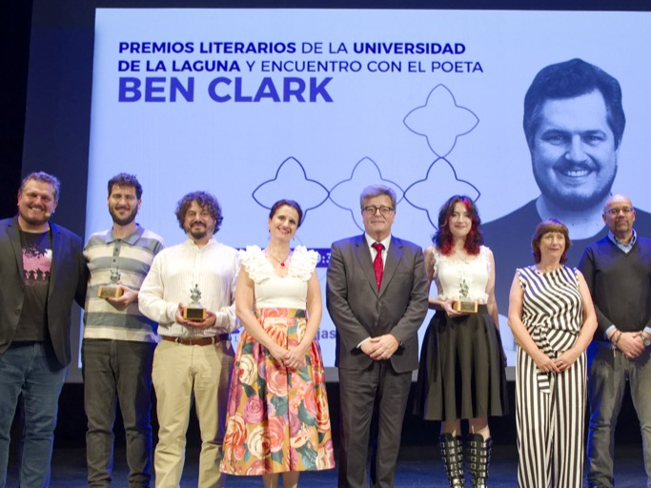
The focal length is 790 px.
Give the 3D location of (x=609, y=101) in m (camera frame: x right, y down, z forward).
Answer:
(1.78, -0.89, 4.87)

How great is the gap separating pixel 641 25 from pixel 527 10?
739 mm

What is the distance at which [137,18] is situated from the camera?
5.22m

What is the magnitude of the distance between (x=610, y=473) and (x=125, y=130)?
11.3 ft

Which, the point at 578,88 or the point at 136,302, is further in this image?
the point at 578,88

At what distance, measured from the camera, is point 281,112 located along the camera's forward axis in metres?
5.01

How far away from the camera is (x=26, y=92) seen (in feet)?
18.9

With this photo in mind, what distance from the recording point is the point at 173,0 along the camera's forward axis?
5243mm

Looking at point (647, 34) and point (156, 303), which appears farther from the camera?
point (647, 34)

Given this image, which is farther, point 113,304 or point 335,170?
point 335,170

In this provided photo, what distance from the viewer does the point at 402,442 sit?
18.8ft

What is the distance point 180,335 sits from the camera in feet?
10.5

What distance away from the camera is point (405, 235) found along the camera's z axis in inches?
190

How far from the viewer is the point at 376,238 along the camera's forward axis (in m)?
3.26

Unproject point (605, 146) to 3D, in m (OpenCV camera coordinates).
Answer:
(1.73, -0.61, 4.79)

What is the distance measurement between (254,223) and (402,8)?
1709 mm

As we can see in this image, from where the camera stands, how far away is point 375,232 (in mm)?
3235

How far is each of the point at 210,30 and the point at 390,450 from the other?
10.3ft

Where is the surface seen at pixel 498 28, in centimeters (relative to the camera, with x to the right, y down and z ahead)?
(111, -139, 506)

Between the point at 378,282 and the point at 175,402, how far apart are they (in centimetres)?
93

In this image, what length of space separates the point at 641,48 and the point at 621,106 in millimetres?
426
